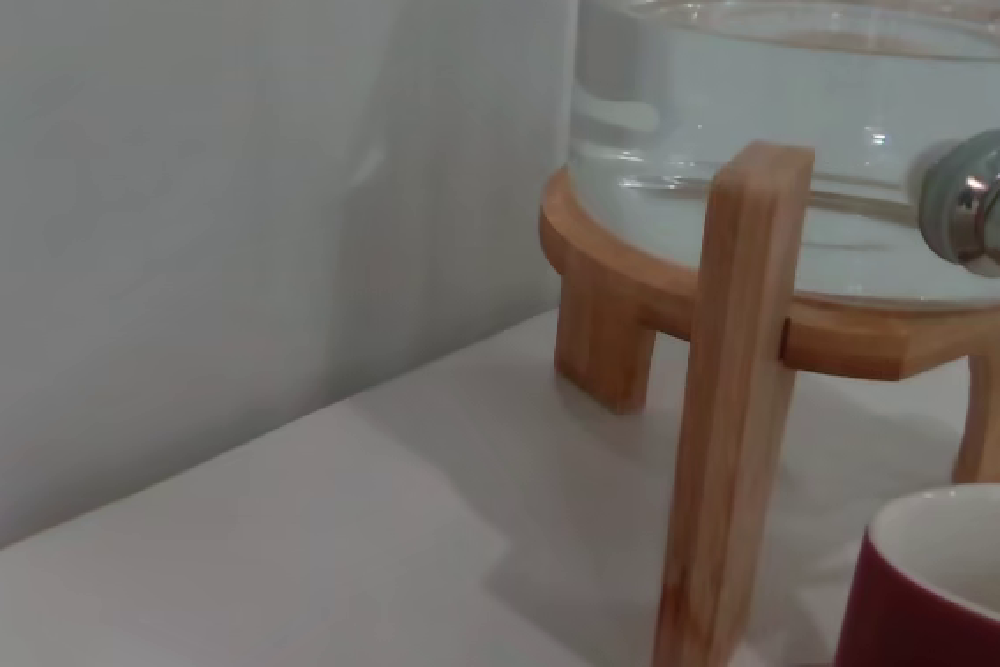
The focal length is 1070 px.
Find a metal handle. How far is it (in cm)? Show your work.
Pixel: (963, 200)
Endpoints: (965, 142), (965, 267)
Apparent size = 267 - 142 = 125 px
Physical size ≈ 2.8 cm
Depth = focal length · physical size / apparent size = 1070 · 2.8 / 125 = 24.0 cm
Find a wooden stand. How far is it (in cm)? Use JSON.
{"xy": [755, 332], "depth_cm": 23.2}
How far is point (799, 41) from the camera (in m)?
0.247
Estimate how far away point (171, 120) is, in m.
0.330
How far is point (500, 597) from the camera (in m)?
0.308
